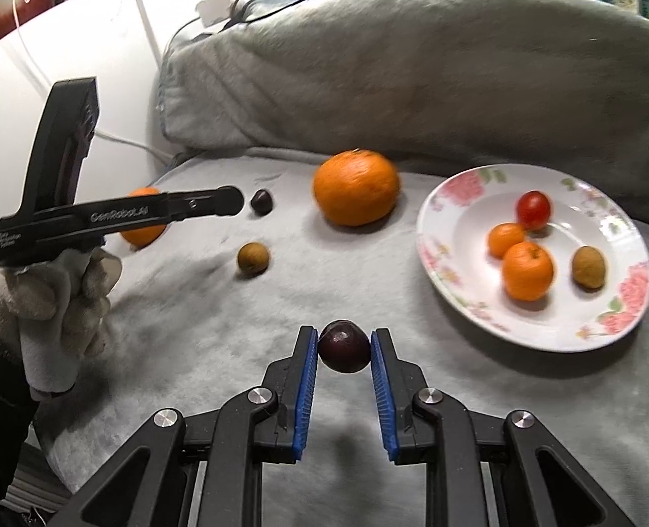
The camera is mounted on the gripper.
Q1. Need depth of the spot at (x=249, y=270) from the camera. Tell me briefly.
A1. 25 cm or so.

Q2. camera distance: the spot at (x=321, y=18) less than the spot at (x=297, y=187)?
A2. yes

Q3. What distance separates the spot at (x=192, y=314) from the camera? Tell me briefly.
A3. Roughly 23 cm.

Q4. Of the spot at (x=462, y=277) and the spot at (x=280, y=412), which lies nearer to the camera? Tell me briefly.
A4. The spot at (x=280, y=412), it seems.

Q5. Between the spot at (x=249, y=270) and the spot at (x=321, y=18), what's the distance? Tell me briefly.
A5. They're about 24 cm apart.

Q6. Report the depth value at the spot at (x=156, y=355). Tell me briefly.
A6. Looks like 21 cm.

